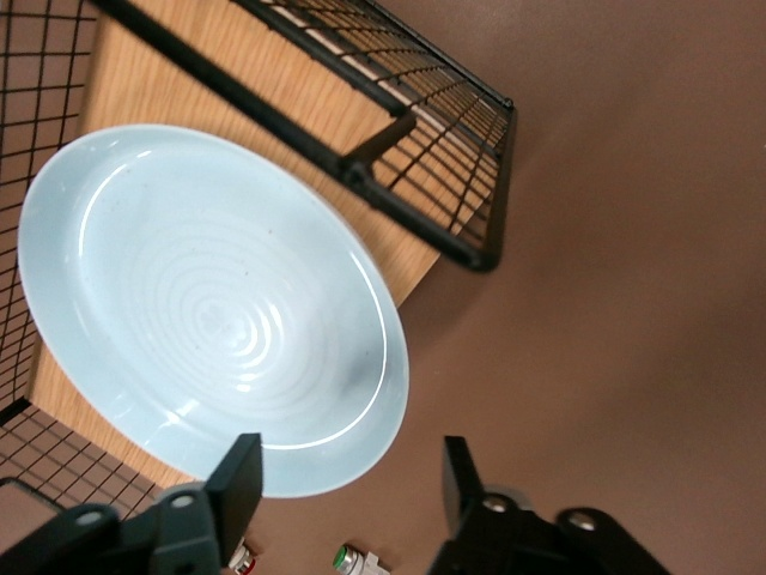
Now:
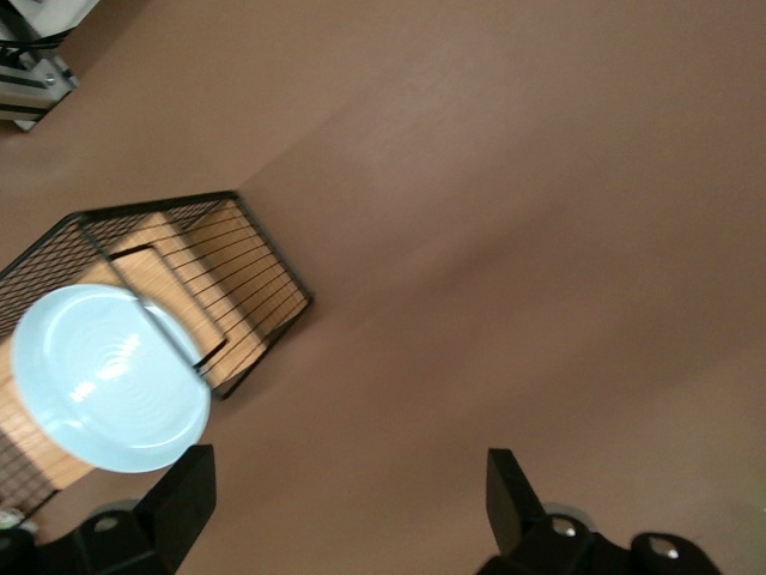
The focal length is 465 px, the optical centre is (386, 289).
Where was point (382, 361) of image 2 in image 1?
[676, 188]
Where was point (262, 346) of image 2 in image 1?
[484, 165]
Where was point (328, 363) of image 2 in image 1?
[567, 227]
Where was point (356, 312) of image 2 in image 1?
[601, 108]
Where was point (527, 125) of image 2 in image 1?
out of view
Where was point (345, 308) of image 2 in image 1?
[578, 109]
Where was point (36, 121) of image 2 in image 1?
out of view
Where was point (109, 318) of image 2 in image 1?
[153, 217]
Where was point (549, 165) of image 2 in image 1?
out of view
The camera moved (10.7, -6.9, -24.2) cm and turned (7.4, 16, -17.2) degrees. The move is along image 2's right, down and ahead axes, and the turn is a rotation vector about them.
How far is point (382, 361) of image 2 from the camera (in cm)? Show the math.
In image 1: (676, 188)
Lens distortion: small
With the camera's turn undone = (676, 188) rotated by (-7.4, -16, 17.2) degrees = (525, 318)
Shift in x = 525 - 382 = 143 px
Pixels from centre = 525 - 386 = 139 px
Depth = (focal length * move right - pixels from centre * move ahead) / shift = (465 * 10.7 - 139 * (-24.2)) / 143 = (4975.5 - (-3363.8)) / 143 = 8339.3 / 143 = 58.3 cm
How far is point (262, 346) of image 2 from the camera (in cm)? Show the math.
In image 1: (484, 165)
Lens distortion: small
With the camera's turn undone = (484, 165) rotated by (-7.4, -16, 17.2) degrees = (376, 243)
Shift in x = 376 - 262 = 114 px
Pixels from centre = 376 - 386 = -10 px
Depth = (focal length * move right - pixels from centre * move ahead) / shift = (465 * 10.7 - (-10) * (-24.2)) / 114 = (4975.5 - 242) / 114 = 4733.5 / 114 = 41.5 cm
